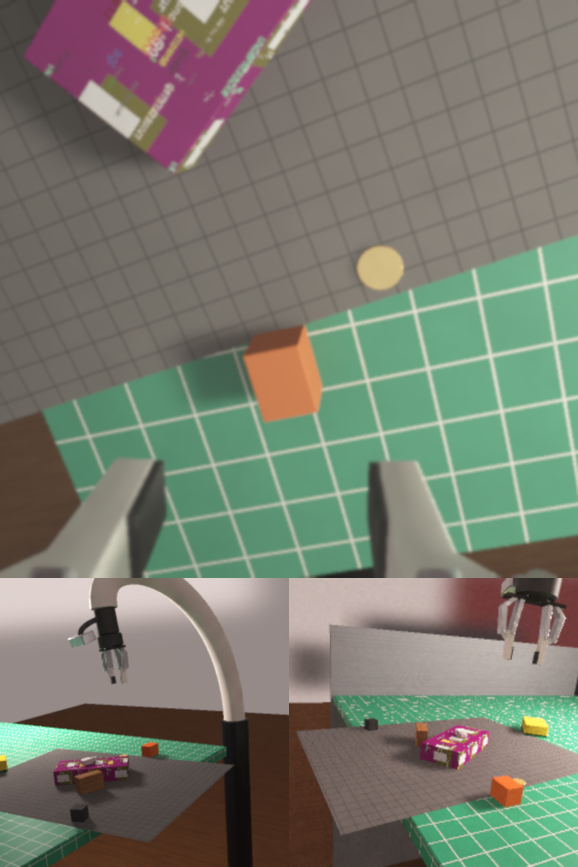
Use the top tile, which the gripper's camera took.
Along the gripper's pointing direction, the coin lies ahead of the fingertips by 8 inches.
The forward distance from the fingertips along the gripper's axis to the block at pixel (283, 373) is 7 inches.
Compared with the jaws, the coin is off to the right.
